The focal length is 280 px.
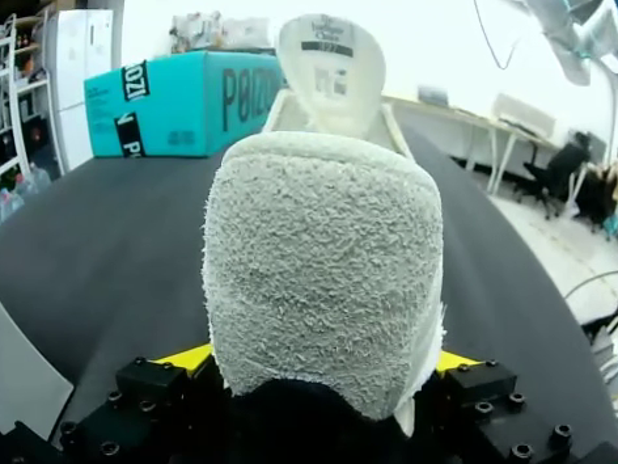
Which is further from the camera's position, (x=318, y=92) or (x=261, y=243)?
(x=318, y=92)

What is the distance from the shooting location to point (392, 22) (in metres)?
2.245

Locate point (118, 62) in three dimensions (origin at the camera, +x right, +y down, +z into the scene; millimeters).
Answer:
(-2208, -1977, 2167)

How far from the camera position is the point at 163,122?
349 mm

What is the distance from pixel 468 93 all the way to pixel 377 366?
11.402ft

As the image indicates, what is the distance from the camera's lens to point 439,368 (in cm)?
7.9

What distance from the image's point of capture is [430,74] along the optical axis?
249.1cm

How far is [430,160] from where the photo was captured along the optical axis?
46.4 centimetres

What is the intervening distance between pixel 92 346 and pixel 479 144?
144.24 inches

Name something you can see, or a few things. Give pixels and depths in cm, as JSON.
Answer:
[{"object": "tongue", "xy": [330, 59], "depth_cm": 12.5}]

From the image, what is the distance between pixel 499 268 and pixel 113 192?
1.428ft

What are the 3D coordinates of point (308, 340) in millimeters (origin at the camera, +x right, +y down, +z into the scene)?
(0, 26, 62)

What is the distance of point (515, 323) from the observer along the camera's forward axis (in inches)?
6.05

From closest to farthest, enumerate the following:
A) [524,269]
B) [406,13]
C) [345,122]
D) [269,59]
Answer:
[345,122]
[524,269]
[269,59]
[406,13]

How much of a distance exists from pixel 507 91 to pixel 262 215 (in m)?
3.766

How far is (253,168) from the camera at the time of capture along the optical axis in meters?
0.061

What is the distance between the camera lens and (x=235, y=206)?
63mm

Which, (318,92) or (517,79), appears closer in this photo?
(318,92)
